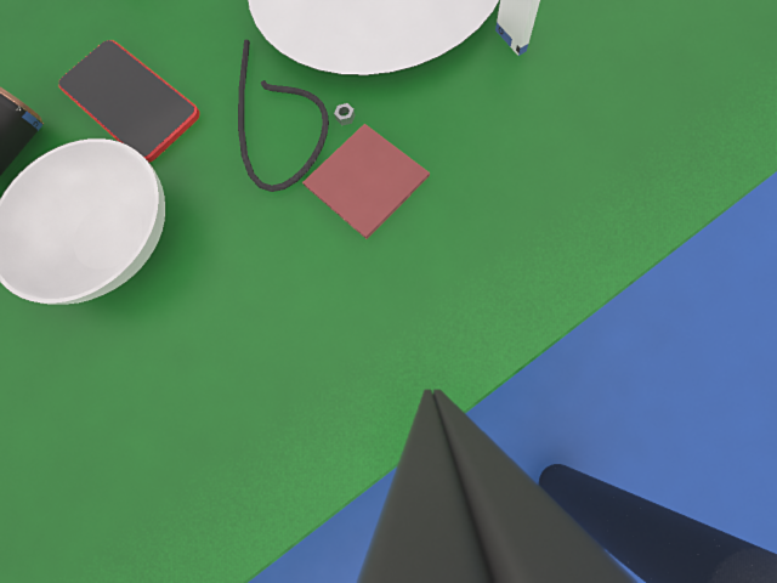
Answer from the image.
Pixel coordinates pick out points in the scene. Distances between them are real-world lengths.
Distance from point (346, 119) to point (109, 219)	23.4 centimeters
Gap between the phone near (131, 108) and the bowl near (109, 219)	1.9 centimeters
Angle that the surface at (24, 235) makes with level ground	46 deg
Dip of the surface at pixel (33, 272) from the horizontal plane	44 deg
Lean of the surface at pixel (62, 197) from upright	55 deg
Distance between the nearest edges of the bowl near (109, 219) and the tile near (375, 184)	11.4 centimeters
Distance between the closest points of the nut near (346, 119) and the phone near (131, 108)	13.7 centimeters
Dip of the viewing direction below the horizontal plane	73 deg
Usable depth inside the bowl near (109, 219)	3.7 centimeters
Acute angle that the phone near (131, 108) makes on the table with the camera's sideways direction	41 deg
